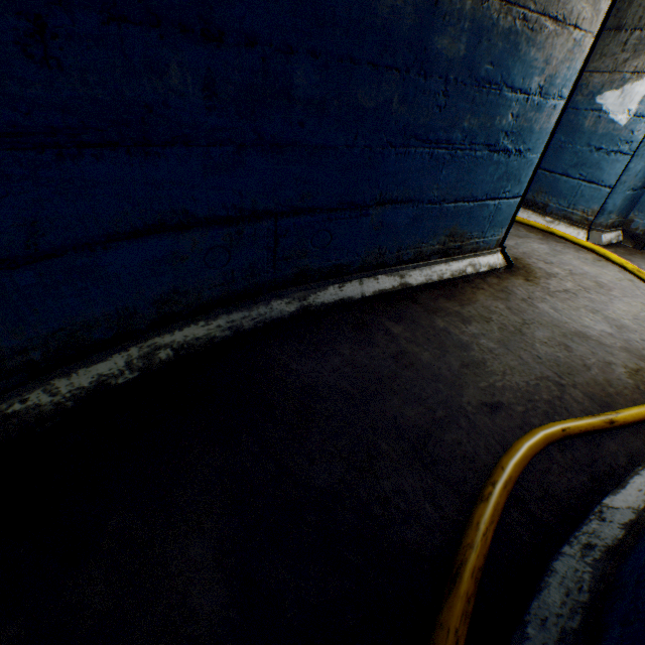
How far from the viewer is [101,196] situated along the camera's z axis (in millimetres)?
1105

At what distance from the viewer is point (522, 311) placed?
236 centimetres

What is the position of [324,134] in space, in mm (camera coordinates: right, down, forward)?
(7, -887, 1522)

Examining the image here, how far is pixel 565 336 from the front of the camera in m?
2.16

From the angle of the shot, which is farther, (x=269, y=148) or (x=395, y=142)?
(x=395, y=142)

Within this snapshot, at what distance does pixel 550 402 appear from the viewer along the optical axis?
5.38ft

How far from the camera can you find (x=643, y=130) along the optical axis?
3.22 m

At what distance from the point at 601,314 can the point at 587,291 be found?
0.40 meters

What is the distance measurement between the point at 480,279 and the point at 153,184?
248 centimetres

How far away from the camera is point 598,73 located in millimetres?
3416

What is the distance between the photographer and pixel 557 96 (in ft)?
7.11

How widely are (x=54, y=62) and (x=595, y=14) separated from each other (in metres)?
2.83

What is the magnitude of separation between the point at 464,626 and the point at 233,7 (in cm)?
200

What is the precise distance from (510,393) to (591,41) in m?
2.31

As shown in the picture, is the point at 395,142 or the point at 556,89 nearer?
the point at 395,142

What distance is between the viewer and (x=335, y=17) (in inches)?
50.5

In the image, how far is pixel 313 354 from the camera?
1.74m

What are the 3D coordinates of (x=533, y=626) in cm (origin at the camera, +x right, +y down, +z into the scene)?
(57, 82, 87)

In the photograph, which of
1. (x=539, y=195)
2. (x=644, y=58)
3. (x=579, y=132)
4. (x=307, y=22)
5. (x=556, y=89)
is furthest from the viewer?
(x=539, y=195)

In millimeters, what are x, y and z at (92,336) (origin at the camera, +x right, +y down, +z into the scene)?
(-932, 55, 1305)

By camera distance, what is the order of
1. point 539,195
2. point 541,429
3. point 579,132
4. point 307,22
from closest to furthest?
point 307,22 → point 541,429 → point 579,132 → point 539,195

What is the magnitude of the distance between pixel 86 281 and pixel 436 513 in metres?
1.52
